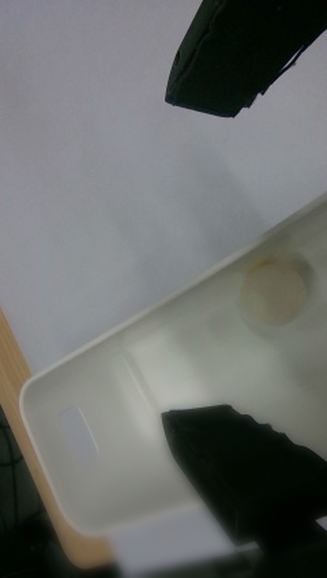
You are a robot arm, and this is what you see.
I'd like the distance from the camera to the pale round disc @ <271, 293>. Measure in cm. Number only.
20.9
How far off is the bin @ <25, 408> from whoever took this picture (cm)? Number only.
18.8
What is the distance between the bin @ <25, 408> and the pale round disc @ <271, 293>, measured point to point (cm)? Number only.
18.2
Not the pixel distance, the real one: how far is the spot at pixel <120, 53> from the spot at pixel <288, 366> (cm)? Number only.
28.8
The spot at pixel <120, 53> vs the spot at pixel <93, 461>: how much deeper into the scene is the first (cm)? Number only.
4.1
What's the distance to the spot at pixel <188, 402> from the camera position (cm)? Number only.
24.2
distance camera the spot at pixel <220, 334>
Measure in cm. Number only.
22.8
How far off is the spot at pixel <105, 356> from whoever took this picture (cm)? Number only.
25.2
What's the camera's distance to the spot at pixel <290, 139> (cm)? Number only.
20.0
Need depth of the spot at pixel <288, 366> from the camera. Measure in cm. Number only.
21.0
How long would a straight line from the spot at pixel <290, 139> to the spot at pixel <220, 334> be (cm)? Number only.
14.6
